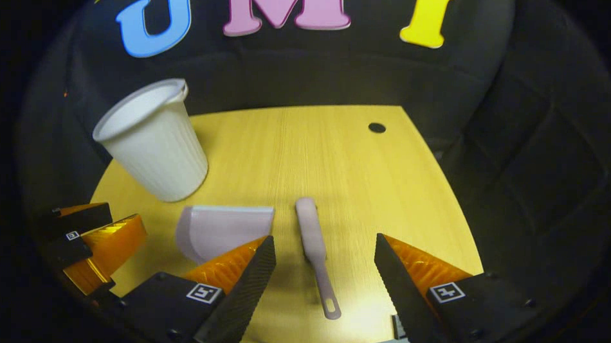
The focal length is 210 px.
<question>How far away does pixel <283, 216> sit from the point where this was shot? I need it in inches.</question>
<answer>I'd estimate 11.2in.</answer>
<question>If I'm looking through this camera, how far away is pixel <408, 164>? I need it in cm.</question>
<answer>34.0cm from the camera.</answer>
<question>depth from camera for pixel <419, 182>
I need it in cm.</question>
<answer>31.4cm, roughly.</answer>
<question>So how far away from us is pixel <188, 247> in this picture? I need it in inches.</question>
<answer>That's 9.8in.</answer>
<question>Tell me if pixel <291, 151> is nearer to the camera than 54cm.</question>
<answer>Yes.</answer>
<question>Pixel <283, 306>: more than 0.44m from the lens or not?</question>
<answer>No.</answer>
